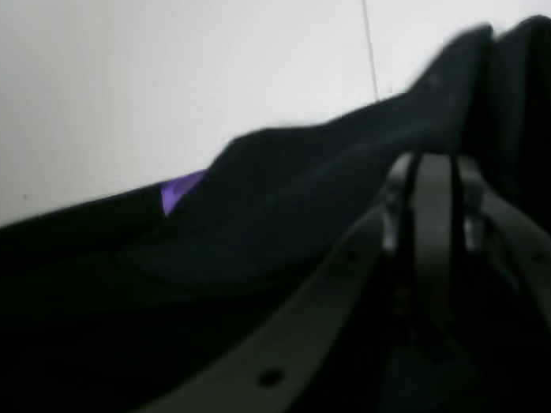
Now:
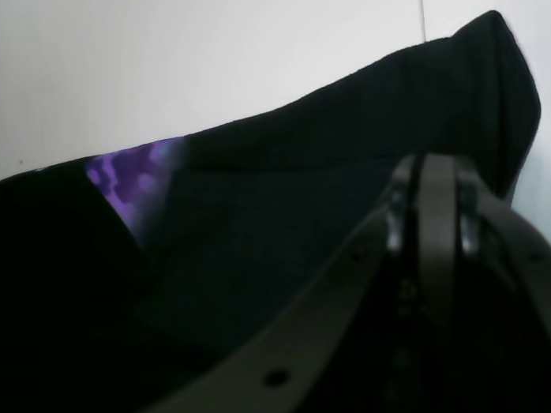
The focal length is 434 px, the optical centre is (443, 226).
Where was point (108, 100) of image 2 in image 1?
[103, 144]
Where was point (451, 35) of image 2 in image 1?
[399, 90]
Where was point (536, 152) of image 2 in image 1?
hidden
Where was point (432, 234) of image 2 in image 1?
moved
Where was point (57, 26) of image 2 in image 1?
[52, 75]
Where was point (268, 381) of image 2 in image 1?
on the gripper
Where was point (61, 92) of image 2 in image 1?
[59, 136]
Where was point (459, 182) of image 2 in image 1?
on the gripper
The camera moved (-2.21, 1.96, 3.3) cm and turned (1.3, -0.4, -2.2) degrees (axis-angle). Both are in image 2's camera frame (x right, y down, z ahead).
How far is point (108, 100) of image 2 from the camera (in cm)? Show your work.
Same point in image 1: (103, 144)
Lens distortion: small
Without the rotation = (103, 144) rotated by (-1.3, 0.4, 2.2) degrees = (112, 142)
Shift in y = 142 - 100 = 42 px
Pixels from centre = 142 - 226 = -84 px
Depth = (focal length * move down - pixels from centre * move ahead) / shift = (434 * 1.96 - (-84) * 3.3) / 42 = (850.64 - (-277.2)) / 42 = 1127.84 / 42 = 26.9 cm
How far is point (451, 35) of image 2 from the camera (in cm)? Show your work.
Same point in image 1: (399, 90)
Lens distortion: small
Without the rotation = (399, 90) rotated by (-1.3, 0.4, 2.2) degrees = (407, 99)
Shift in y = 99 - 35 = 64 px
Pixels from centre = 99 - 226 = -127 px
Depth = (focal length * move down - pixels from centre * move ahead) / shift = (434 * 1.96 - (-127) * 3.3) / 64 = (850.64 - (-419.1)) / 64 = 1269.74 / 64 = 19.8 cm
